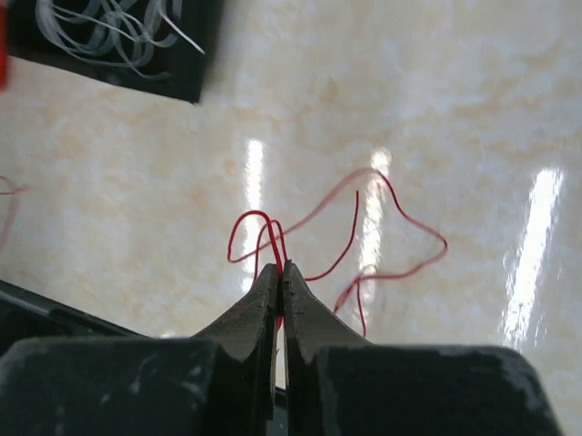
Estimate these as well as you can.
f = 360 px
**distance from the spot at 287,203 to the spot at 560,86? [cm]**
About 20.7 cm

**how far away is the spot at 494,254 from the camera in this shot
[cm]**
About 25.3 cm

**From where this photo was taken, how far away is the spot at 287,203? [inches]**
About 12.3 in

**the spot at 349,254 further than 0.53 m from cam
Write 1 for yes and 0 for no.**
0

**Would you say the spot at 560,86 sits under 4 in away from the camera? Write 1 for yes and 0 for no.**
0

